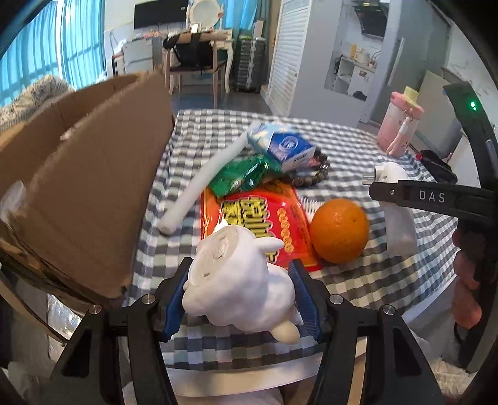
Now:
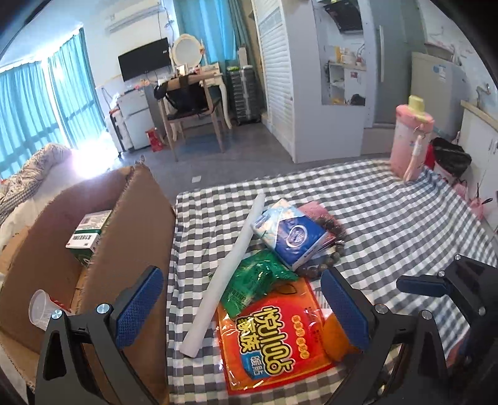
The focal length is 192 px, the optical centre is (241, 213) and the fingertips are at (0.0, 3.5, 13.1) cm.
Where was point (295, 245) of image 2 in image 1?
[286, 149]
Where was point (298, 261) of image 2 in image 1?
[288, 162]
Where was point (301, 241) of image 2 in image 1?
[292, 147]
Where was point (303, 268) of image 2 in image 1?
[291, 175]
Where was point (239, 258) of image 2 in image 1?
[232, 156]
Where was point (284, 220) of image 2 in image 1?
[277, 133]
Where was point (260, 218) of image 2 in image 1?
[257, 128]
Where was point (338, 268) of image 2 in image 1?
[320, 186]
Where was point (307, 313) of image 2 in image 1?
[292, 210]
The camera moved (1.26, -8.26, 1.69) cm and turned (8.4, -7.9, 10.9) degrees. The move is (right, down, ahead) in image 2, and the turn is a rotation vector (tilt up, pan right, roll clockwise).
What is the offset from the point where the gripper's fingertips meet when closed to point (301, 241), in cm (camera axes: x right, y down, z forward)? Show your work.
Match in image 1: (292, 147)
Lens distortion: too large to triangulate
Depth by eye ≈ 18.0 cm
Right of the camera ≈ 5.8 cm
Down from the camera ≈ 2.8 cm
Offset = (right, down, depth) - fingertips = (5.8, 2.8, 18.0) - (0.0, 3.5, 13.1) = (5.8, -0.7, 4.9) cm
If I closed now, would that point be between the fingertips? no
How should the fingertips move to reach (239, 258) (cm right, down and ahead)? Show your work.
Match in image 1: (232, 156)
Lens distortion: small
Corrected for the turn = (232, 156) rotated by (-8.4, 7.9, -10.9) degrees = (251, 186)
Shift in y = 186 - 258 = -72 px
Pixels from centre = 186 - 213 = -27 px
Depth = (focal length * move down - pixels from centre * move ahead) / shift = (192 * (-8.26) - (-27) * 1.69) / (-72) = (-1585.92 - (-45.63)) / (-72) = -1540.29 / (-72) = 21.4 cm
Right of the camera = (x - centre x) * depth / focal length = (239 - 241) * 21.4 / 192 = -0.2 cm
Down from the camera = (y - centre y) * depth / focal length = (258 - 213) * 21.4 / 192 = 5.0 cm
Offset = (right, down, depth) - fingertips = (-0.2, 5.0, 21.4) - (0.0, 3.5, 13.1) = (-0.2, 1.5, 8.3) cm
If I closed now, would that point be between the fingertips? no
